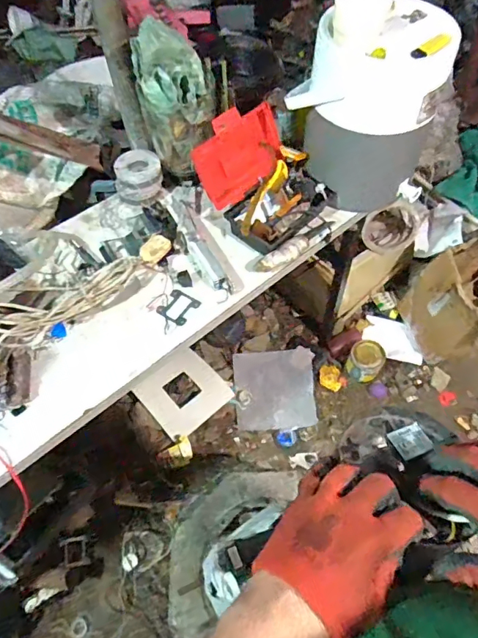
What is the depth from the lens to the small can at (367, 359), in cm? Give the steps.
Opposite edges: (374, 341), (356, 382)
True size across the view ≈ 14.0 cm
Size in pixels = √((374 - 356)² + (382 - 341)²) = 45 px
Focal length ≈ 460 px
Depth = focal length · true size / size in pixels = 460 · 14.0 / 45 = 143.1 cm
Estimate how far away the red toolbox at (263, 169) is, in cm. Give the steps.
Opposite edges: (213, 120), (298, 233)
True size across the view ≈ 27.4 cm
Size in pixels = √((298 - 213)² + (233 - 120)²) = 141 px
Depth = focal length · true size / size in pixels = 460 · 27.4 / 141 = 89.4 cm
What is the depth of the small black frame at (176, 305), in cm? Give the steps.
Opposite edges: (189, 295), (166, 321)
True size across the view ≈ 6.4 cm
Size in pixels = √((189 - 166)² + (321 - 295)²) = 35 px
Depth = focal length · true size / size in pixels = 460 · 6.4 / 35 = 84.1 cm
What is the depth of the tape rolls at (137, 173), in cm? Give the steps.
Opposite edges: (137, 149), (137, 204)
True size across the view ≈ 11.6 cm
Size in pixels = 204 - 149 = 55 px
Depth = focal length · true size / size in pixels = 460 · 11.6 / 55 = 97.0 cm
